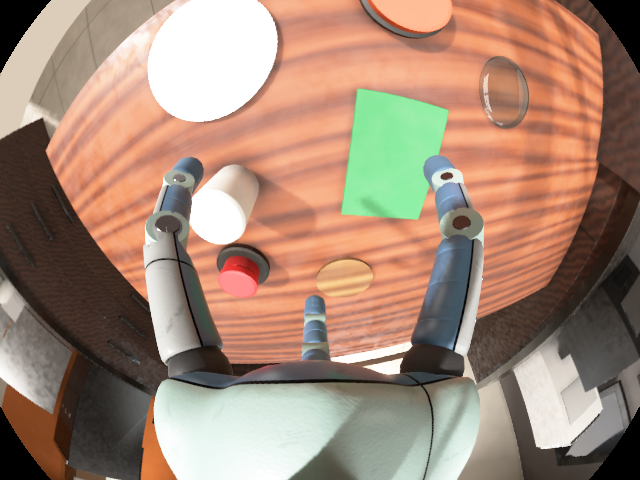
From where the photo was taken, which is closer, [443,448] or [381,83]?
[443,448]

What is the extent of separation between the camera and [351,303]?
1.545 feet

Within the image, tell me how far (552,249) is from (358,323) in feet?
2.271

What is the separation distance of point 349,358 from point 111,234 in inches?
112.13

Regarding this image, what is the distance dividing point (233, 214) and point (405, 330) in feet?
1.932

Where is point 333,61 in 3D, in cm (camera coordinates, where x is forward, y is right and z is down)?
(19.2, 1.6, -20.7)

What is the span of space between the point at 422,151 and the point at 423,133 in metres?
0.026

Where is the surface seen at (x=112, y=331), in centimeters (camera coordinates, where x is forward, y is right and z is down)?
(108.6, -170.7, 75.3)

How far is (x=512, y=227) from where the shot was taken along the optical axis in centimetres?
35.2

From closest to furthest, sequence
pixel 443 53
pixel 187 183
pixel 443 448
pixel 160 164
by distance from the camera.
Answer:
pixel 443 448, pixel 187 183, pixel 443 53, pixel 160 164

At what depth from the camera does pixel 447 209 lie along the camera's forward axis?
0.250 feet

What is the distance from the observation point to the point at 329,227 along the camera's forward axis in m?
0.340

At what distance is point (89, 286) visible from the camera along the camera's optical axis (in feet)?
3.222

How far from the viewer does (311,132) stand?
0.815 ft

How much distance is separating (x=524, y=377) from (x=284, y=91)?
1.783 metres

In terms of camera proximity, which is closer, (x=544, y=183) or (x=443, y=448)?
(x=443, y=448)

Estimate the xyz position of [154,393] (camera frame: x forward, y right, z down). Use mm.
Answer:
(1215, -1513, 1403)

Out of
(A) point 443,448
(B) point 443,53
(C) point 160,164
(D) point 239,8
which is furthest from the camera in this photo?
(C) point 160,164

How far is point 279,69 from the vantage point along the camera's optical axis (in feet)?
0.643

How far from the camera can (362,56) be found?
18.7 centimetres

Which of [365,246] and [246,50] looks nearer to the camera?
[246,50]

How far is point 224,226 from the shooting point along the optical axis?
0.224m

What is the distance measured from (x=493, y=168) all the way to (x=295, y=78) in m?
0.337
